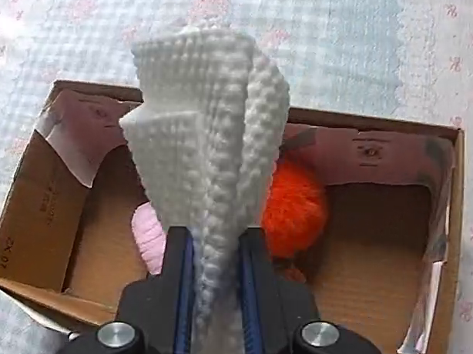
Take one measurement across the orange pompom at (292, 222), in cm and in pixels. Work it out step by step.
Physical size ≈ 6.6 cm
Edge pixels: (283, 258), (307, 169)
Size in the image = sqrt((307 - 283)^2 + (258 - 169)^2) = 92 px
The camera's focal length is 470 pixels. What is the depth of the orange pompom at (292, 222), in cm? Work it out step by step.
Depth = focal length * physical size / size in the image = 470 * 6.6 / 92 = 33.7 cm
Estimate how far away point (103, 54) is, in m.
0.514
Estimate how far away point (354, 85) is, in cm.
41.0
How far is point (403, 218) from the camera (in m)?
0.341
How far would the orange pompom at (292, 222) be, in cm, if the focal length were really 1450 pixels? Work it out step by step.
Depth = focal length * physical size / size in the image = 1450 * 6.6 / 92 = 104.0 cm
